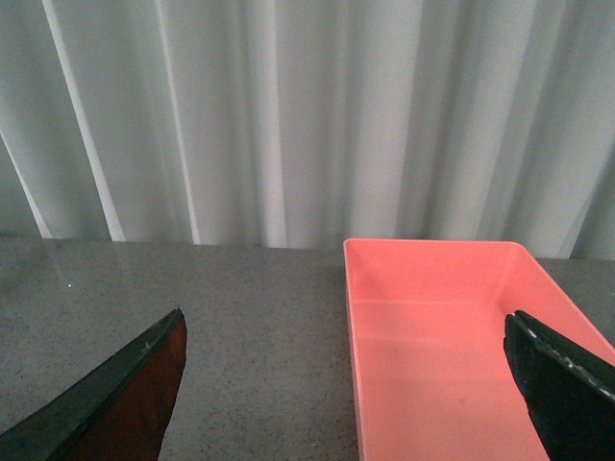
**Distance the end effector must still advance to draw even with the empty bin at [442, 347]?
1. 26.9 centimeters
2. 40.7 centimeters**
1

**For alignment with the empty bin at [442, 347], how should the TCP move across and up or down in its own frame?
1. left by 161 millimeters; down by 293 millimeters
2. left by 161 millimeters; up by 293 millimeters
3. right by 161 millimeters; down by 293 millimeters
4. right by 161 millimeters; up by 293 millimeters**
3

